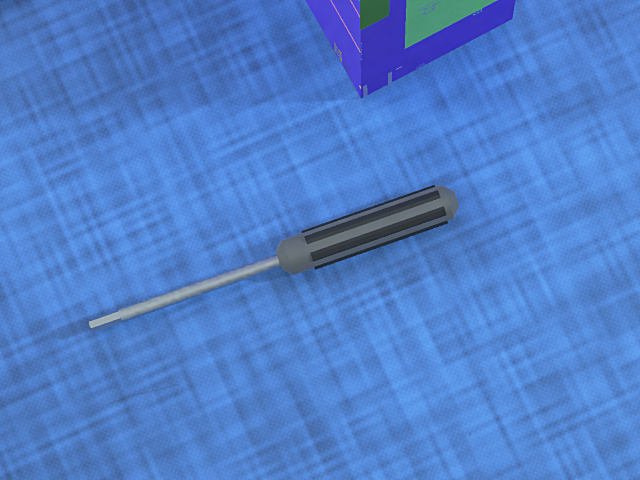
From the viewpoint of this photo, the screwdriver seen at (318, 246) is 90.4cm away.
The distance from the camera to point (522, 351) is 90.7cm.
The distance separating the screwdriver seen at (318, 246) and point (405, 211) is roughly 3.0cm.
From the viewpoint of this photo, point (197, 91) is 92.8cm away.
Straight-line distance, point (197, 91) to point (81, 98): 3.8cm.
Point (237, 274) has a depth from the camera of 90.6cm.
The camera sees point (439, 185) at a depth of 91.1cm.
The range from the camera to point (355, 48) is 88.2cm.
